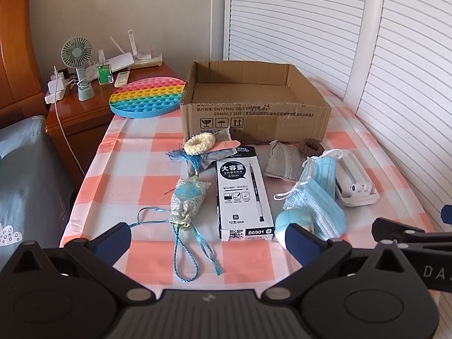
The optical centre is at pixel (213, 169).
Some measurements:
pos of the grey pouch relative to cam, x right, y down, z forward, in centimetres
11.0, -0.9, 34.5
Determine the 3D coordinates of the blue tassel in the camera frame, defined as x right, y down, z forward, and express them in centimetres.
-3.9, -1.9, 35.3
Using a camera-centered coordinate system with x right, y down, z forward, where is the sachet, in centimetres?
-2.7, 4.1, 28.8
